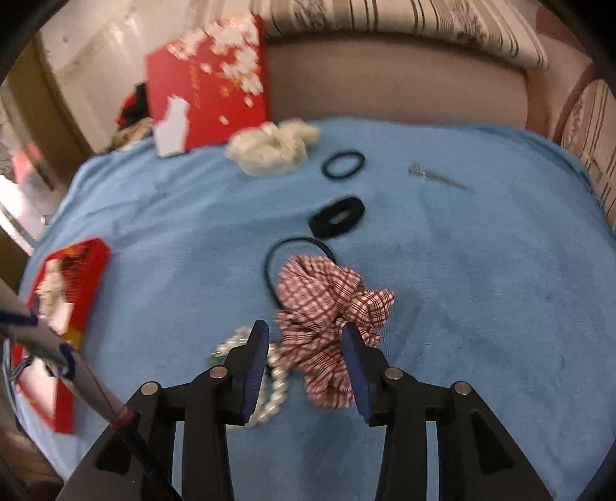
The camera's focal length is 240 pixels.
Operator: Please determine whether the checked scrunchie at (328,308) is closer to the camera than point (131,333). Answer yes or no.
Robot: yes
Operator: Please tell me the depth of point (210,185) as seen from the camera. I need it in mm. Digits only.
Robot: 285
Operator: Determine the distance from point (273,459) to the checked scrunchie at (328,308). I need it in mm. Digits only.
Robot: 111
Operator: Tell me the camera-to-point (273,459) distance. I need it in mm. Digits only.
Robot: 110
